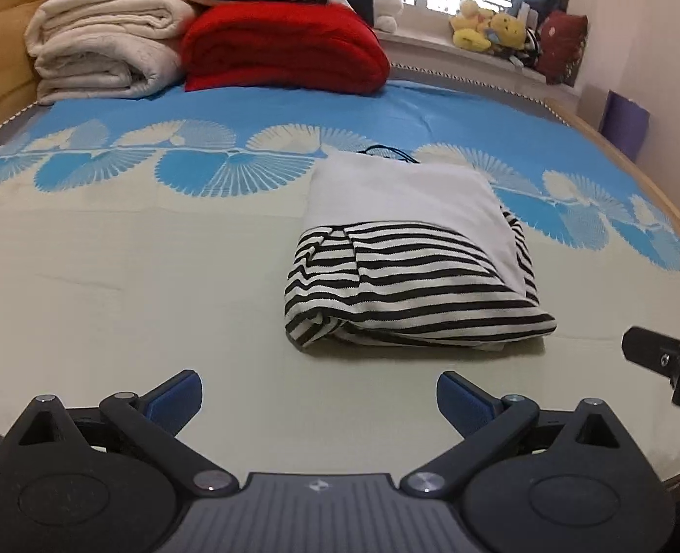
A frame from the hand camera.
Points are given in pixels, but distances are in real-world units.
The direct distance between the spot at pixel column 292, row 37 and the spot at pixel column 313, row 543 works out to 100.4 cm.
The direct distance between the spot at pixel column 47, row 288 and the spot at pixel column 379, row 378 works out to 39.2 cm.
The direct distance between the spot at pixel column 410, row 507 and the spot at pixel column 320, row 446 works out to 22.7 cm.
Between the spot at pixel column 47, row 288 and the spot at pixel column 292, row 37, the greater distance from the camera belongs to the spot at pixel column 292, row 37.
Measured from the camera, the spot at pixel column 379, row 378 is 31.0 cm away.
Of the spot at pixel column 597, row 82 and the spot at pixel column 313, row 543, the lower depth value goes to the spot at pixel column 313, row 543.
